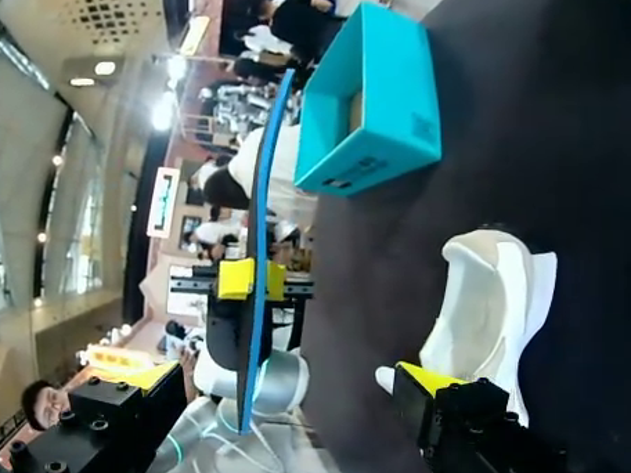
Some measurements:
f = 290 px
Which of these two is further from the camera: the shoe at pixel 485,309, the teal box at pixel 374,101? teal box
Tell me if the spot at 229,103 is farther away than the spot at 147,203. no
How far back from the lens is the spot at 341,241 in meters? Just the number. 0.75
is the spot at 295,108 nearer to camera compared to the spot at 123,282 yes
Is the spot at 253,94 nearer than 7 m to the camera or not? yes
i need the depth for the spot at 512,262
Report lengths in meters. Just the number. 0.20
